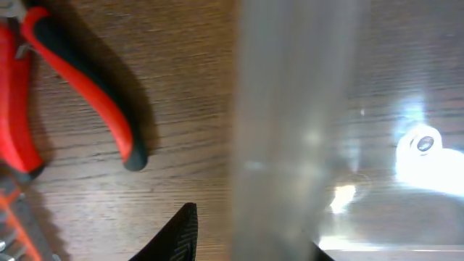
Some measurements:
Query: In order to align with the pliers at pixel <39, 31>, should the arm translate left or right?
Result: left
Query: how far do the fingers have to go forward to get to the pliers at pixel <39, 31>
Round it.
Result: 4 cm
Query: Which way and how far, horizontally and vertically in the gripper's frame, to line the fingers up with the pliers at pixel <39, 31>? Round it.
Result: 8 cm to the left; 7 cm up
